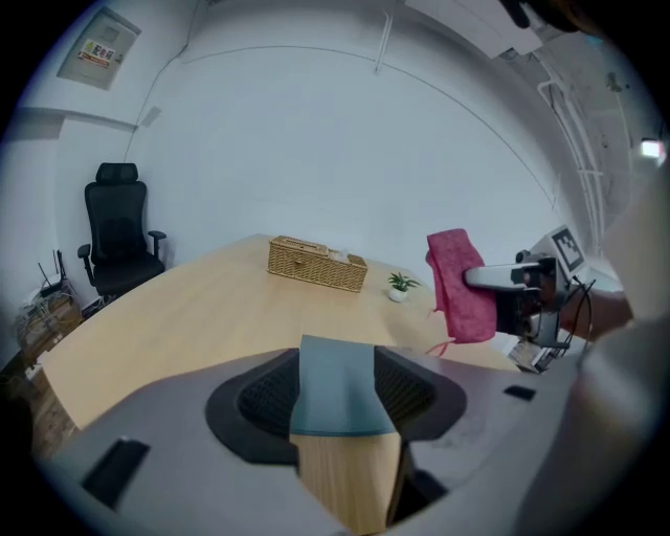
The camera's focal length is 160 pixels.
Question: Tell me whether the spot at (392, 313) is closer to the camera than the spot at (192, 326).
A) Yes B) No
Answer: B) No

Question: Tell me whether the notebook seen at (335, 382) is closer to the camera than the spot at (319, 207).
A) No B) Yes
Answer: B) Yes

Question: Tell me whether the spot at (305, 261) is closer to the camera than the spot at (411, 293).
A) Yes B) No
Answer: A) Yes

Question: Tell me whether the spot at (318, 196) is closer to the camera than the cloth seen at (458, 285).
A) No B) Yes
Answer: A) No

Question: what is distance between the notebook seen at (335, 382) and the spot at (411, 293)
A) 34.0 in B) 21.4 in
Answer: B) 21.4 in

